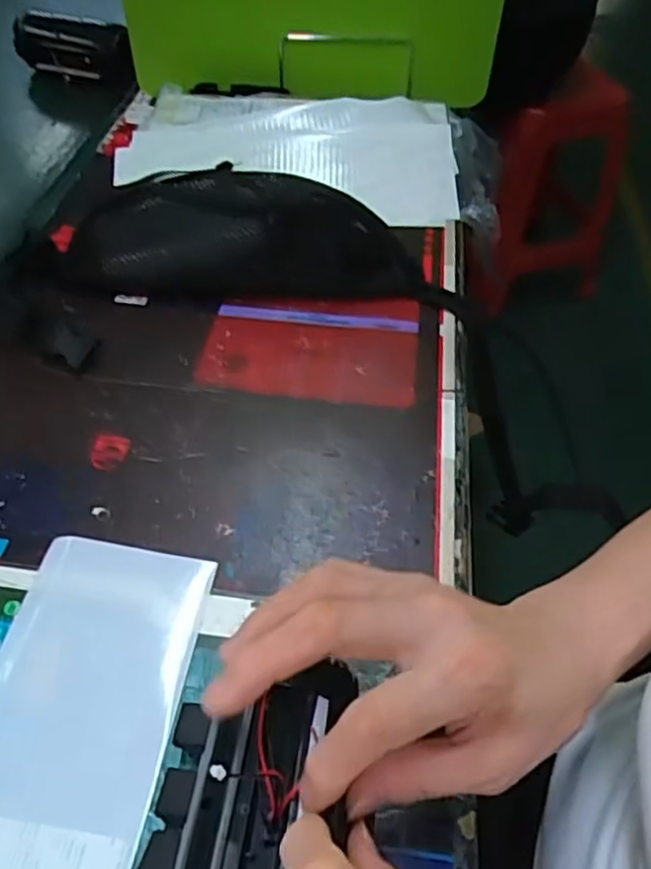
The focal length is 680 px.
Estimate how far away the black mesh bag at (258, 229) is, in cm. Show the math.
Endpoints: (60, 275), (444, 290)
Physical size ≈ 32.9 cm
Size in the image = √((444 − 60)² + (290 − 275)²) = 384 px
Distance = focal length × physical size / size in the image = 680 × 32.9 / 384 = 58.3 cm
